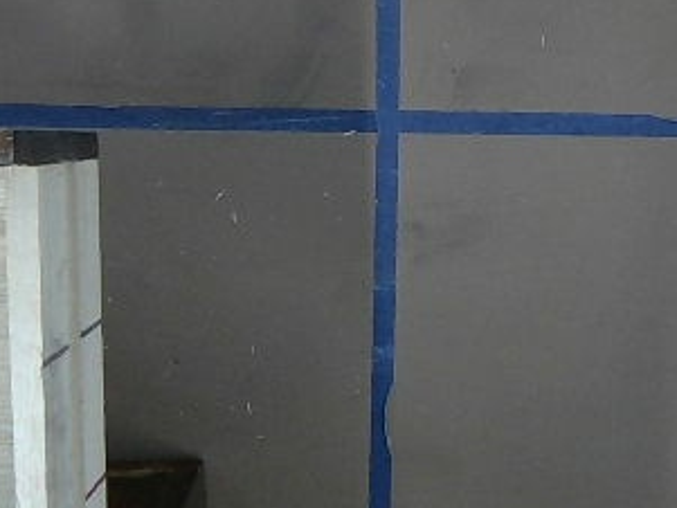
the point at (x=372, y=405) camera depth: 18.8 inches
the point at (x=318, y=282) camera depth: 18.4 inches
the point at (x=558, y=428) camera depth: 18.7 inches
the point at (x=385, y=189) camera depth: 17.9 inches
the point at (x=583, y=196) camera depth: 17.8 inches
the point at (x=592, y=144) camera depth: 17.6 inches
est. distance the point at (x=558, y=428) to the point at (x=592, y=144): 5.1 inches
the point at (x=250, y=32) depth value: 17.5 inches
